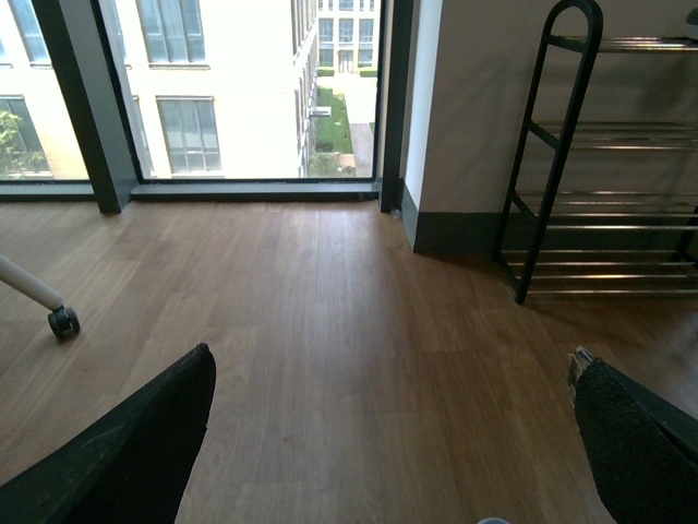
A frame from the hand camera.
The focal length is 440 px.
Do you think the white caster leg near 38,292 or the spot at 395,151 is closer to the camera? the white caster leg near 38,292
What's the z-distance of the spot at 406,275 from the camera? approximately 1008 mm
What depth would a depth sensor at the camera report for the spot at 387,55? approximately 1238 mm
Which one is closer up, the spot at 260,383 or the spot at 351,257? the spot at 260,383
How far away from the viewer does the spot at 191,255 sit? approximately 1092 mm
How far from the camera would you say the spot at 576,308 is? approximately 906 mm
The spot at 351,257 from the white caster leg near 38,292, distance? approximately 666 mm
